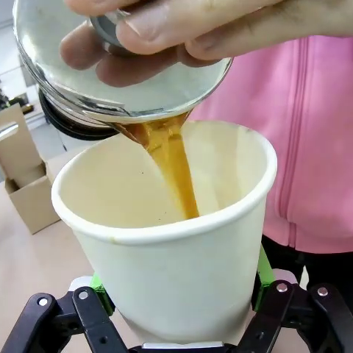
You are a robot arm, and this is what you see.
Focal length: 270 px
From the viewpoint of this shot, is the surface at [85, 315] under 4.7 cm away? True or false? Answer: False.
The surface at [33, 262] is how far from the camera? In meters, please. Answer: 0.375 m.
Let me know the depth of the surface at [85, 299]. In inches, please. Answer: 3.6 in.
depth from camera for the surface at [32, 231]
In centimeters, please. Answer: 44.4 cm.
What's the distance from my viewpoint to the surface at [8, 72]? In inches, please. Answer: 182.5 in.
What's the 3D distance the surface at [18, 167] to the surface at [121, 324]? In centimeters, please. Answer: 37.4 cm.
